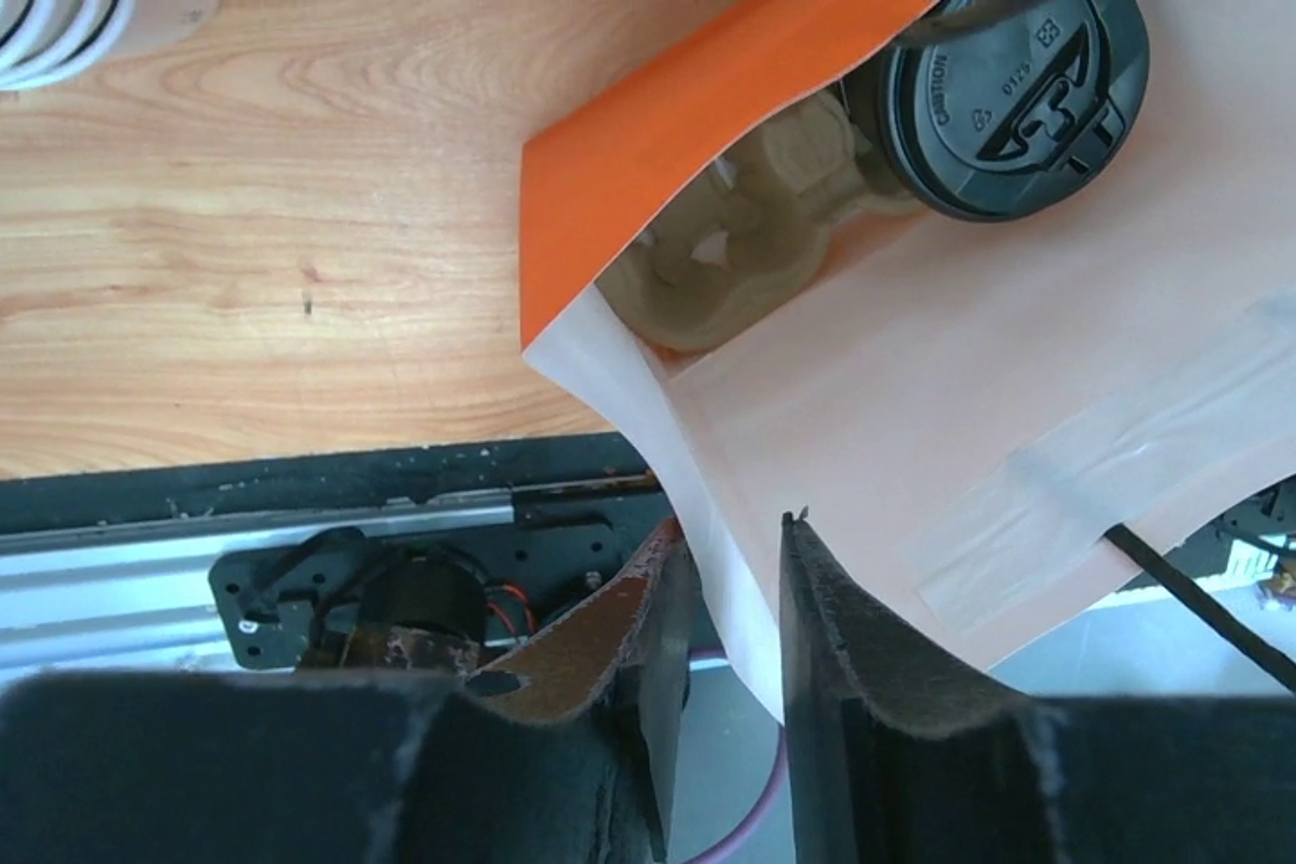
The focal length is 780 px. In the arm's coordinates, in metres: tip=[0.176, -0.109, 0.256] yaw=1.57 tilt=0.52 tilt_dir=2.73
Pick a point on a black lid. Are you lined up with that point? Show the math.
Black lid: pixel (1007, 107)
Going straight down, the gripper lands at: (626, 280)
Gap right in the picture ≈ 0.115 m
Gap up in the picture ≈ 0.075 m
Picture right, in the arm's axes = (cos(yaw), sin(yaw)) = (cos(1.57), sin(1.57)) = (0.001, 1.000)
Picture up, in the arm's axes = (-sin(yaw), cos(yaw)) = (-1.000, 0.001)
Move = gap right × picture right + gap up × picture up = 0.115 × (0.001, 1.000) + 0.075 × (-1.000, 0.001) = (-0.075, 0.115) m
Target = tip + move = (0.176, -0.109) + (-0.075, 0.115) = (0.101, 0.006) m
Distance to move = √((-0.075)² + 0.115²) = 0.137 m
Lined up (within 0.02 m)? 0.137 ≥ 0.02, so no
